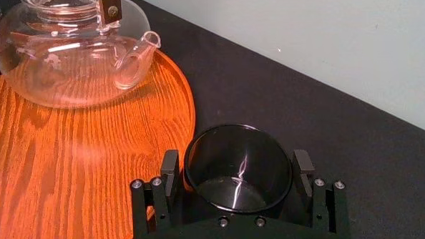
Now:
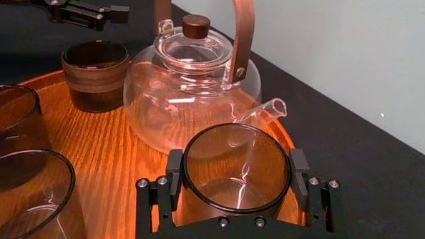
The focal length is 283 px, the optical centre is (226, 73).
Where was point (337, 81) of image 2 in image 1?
[238, 25]
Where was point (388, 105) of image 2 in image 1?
[282, 40]
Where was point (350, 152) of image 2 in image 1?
[247, 85]
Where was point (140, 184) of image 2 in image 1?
on the gripper
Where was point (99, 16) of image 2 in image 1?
out of view
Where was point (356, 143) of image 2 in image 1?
[254, 77]
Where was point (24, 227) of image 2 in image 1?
out of view
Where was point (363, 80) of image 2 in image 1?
[258, 20]
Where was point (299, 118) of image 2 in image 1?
[202, 62]
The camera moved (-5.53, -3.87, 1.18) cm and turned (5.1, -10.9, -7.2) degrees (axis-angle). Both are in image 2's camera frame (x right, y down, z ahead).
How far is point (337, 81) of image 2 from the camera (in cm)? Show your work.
In image 1: (238, 25)
Lens distortion: small
Without the rotation = (238, 25) rotated by (-5.1, 10.9, 7.2) degrees = (297, 55)
Shift in x = 297 − 337 = -40 px
Pixels from centre = 297 − 226 = 71 px
Depth = (focal length × move right − pixels from centre × move ahead) ÷ shift = (283 × (-5.53) − 71 × 1.18) ÷ (-40) = (-1564.99 − 83.78) ÷ (-40) = -1648.77 ÷ (-40) = 41.2 cm
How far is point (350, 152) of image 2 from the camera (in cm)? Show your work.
In image 1: (247, 85)
Lens distortion: small
Without the rotation = (247, 85) rotated by (-5.1, 10.9, 7.2) degrees = (299, 117)
Shift in x = 299 − 350 = -51 px
Pixels from centre = 299 − 226 = 73 px
Depth = (focal length × move right − pixels from centre × move ahead) ÷ shift = (283 × (-5.53) − 73 × 1.18) ÷ (-51) = (-1564.99 − 86.14) ÷ (-51) = -1651.13 ÷ (-51) = 32.4 cm
